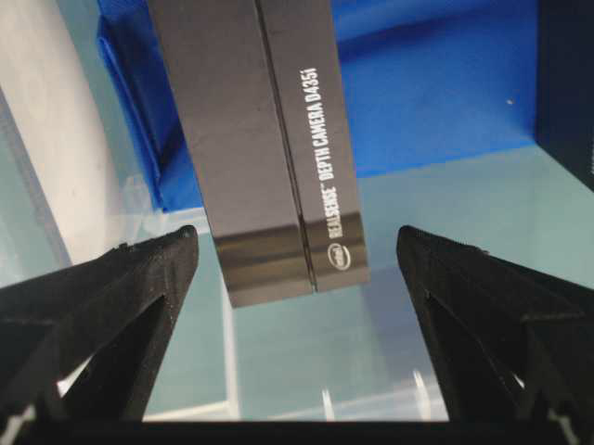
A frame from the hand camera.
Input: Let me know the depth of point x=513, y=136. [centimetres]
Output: It's 30.0 cm away.
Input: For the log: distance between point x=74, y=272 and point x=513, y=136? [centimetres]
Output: About 24.5 cm apart.
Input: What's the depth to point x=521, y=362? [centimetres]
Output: It's roughly 8.9 cm from the lens.
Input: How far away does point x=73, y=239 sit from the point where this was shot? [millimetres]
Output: 188 mm or so.
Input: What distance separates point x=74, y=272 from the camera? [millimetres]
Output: About 121 mm.
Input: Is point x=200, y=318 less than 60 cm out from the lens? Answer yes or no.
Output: Yes.
